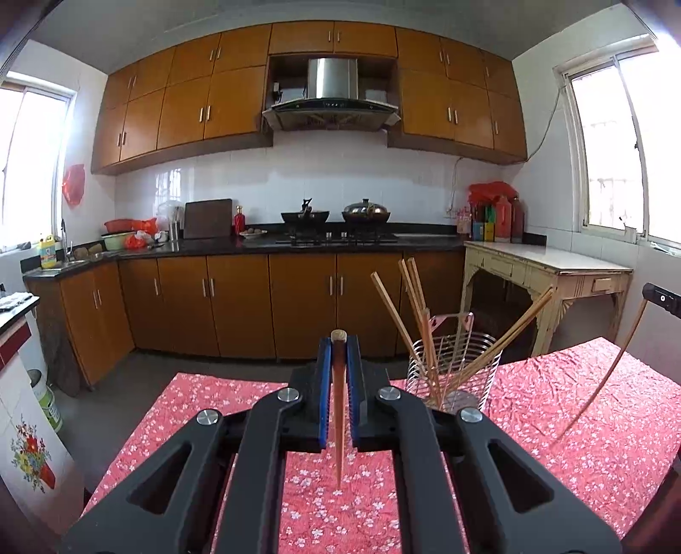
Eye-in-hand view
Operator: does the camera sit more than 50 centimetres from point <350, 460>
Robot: nope
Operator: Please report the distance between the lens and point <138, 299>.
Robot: 134 centimetres
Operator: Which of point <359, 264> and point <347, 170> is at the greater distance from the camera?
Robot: point <347, 170>
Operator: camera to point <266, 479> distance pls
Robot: 4 centimetres
